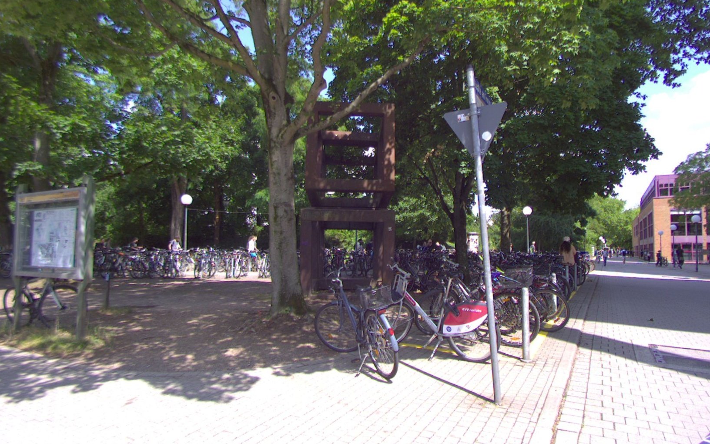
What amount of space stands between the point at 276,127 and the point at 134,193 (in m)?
29.5

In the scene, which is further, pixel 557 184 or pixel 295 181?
pixel 557 184

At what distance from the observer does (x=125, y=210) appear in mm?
34008

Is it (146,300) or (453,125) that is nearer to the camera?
(453,125)

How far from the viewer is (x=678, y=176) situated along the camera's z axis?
168 feet

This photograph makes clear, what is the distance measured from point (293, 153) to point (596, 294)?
30.9ft

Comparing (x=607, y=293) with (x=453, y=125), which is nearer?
(x=453, y=125)

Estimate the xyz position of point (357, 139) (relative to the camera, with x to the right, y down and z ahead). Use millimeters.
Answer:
(84, -2348, 12783)

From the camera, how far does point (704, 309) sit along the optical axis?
8931mm

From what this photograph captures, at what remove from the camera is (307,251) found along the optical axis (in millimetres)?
10049

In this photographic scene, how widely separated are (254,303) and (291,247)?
349 centimetres

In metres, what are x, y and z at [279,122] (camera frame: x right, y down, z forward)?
(-1.16, -1.46, 6.69)

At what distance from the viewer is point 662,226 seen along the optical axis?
61.1 metres

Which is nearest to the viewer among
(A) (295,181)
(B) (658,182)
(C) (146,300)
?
(A) (295,181)

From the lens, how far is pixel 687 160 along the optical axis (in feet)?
153

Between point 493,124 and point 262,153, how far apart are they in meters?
29.6

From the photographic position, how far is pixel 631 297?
10982 mm

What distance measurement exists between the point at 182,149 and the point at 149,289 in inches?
166

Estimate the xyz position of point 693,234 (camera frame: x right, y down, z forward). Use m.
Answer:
(47.61, 1.76, 59.19)

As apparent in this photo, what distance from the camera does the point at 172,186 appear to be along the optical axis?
29.9 meters

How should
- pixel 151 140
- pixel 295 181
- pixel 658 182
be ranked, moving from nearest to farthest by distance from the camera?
pixel 295 181, pixel 151 140, pixel 658 182

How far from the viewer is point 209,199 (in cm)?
3832

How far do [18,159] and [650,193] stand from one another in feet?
278
